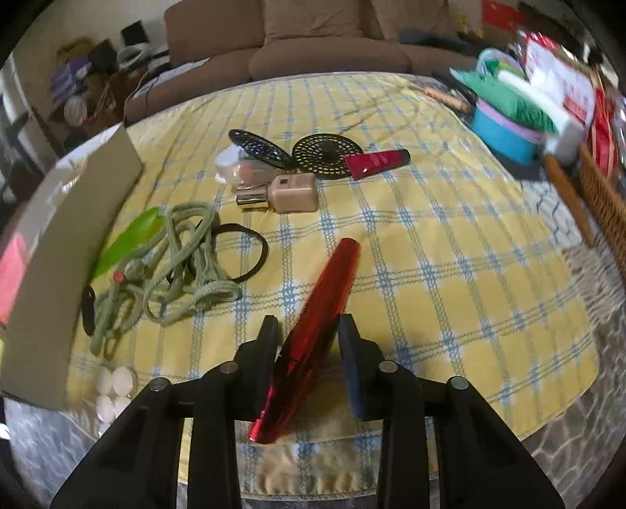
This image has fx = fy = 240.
The red tube at (313, 325) or the yellow cloth at (430, 274), farther from camera?
Answer: yellow cloth
Next: the spot at pixel (279, 64) or the spot at pixel (473, 327), which is closer to the camera?
Answer: spot at pixel (473, 327)
For this image, determine the depth of the spot at pixel (460, 310). (Unit: inches) Just the number.
Answer: 4.8
From where the camera stands, is the spot at pixel (438, 216) or the spot at pixel (356, 309) closer?
Answer: spot at pixel (356, 309)
Depth to the spot at pixel (216, 296), please. (Unit: inches) Just the number.
Answer: 5.5
what is distance between the red tube at (313, 325) and the yellow cloth at (430, 274)
(Unit: inches) Just the number.
Answer: 3.2
Say the depth of the spot at pixel (429, 339). (Unit: inches) Just the number.
Answer: 4.6
